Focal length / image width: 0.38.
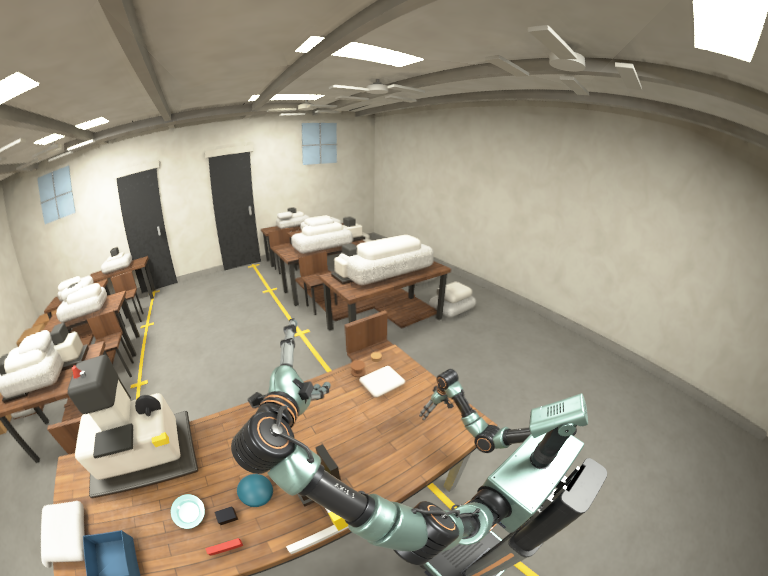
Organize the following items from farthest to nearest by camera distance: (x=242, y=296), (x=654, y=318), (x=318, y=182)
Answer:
1. (x=318, y=182)
2. (x=242, y=296)
3. (x=654, y=318)

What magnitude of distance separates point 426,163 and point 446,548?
5.46 metres

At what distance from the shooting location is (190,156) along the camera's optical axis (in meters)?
4.04

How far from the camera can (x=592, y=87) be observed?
189.0 cm

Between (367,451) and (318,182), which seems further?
(318,182)

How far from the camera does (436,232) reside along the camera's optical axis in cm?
532.8

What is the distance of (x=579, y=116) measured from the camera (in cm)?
260.0

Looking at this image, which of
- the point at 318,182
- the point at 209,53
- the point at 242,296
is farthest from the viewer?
the point at 318,182

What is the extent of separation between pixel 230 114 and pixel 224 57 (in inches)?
93.10

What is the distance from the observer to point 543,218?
3509mm

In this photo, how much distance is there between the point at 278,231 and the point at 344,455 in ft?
14.88

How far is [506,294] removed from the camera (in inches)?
169.21

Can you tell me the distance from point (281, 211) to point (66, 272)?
15.396 feet

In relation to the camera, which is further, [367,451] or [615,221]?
[615,221]

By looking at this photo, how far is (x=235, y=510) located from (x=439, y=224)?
16.695 feet

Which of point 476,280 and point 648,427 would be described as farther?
point 476,280

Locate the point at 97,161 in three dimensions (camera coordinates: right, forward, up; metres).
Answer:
(-4.912, 2.945, 2.169)

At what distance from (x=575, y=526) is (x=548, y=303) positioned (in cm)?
307.7

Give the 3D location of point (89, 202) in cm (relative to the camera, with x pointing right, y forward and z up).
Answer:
(-514.8, 309.7, 149.5)

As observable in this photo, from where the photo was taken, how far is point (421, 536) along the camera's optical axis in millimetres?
328

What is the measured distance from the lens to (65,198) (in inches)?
106.76

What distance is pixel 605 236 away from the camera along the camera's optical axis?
282.8 centimetres

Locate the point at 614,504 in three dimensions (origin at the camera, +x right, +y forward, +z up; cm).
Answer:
(175.9, 129.1, -165.2)
